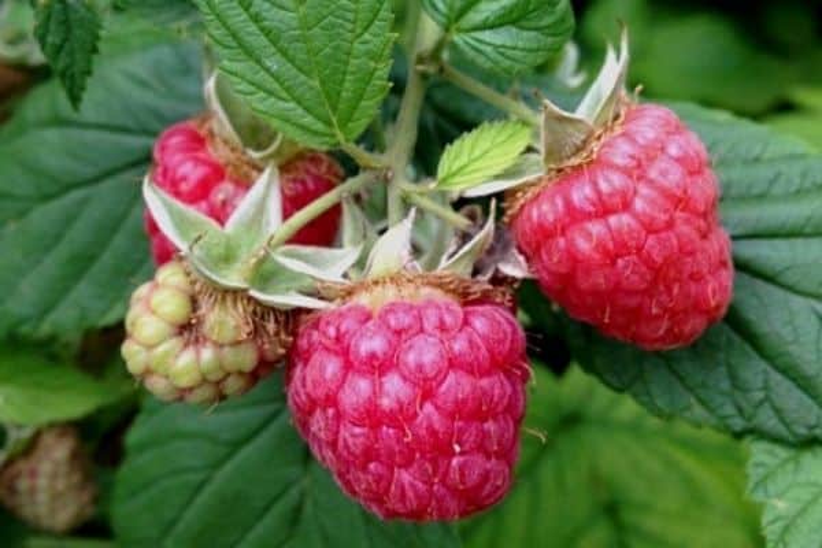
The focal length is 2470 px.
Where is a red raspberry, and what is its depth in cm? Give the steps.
Location: (634, 236)
Endpoints: (629, 107), (645, 348)
Size in the image = sqrt((645 - 629)^2 + (348 - 107)^2) = 242 px
Physical size ≈ 2.1 cm
Distance = focal length * physical size / size in the image = 2470 * 2.1 / 242 = 21.4 cm
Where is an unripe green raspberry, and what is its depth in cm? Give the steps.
Location: (199, 339)
Endpoints: (126, 325), (284, 354)
Size in the image = sqrt((284 - 126)^2 + (354 - 325)^2) = 161 px
Physical size ≈ 1.4 cm
Distance = focal length * physical size / size in the image = 2470 * 1.4 / 161 = 21.5 cm
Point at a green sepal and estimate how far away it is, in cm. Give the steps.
Location: (587, 113)
Endpoints: (544, 163), (626, 30)
Size in the image = sqrt((626 - 544)^2 + (163 - 30)^2) = 156 px
Physical size ≈ 1.4 cm
Distance = focal length * physical size / size in the image = 2470 * 1.4 / 156 = 22.2 cm
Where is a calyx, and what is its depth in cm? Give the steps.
Location: (250, 247)
Endpoints: (145, 203), (340, 280)
Size in the image = sqrt((340 - 145)^2 + (280 - 203)^2) = 210 px
Physical size ≈ 1.8 cm
Distance = focal length * physical size / size in the image = 2470 * 1.8 / 210 = 21.2 cm
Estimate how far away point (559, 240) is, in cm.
21.3
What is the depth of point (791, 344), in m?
0.229
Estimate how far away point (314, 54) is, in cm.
21.1
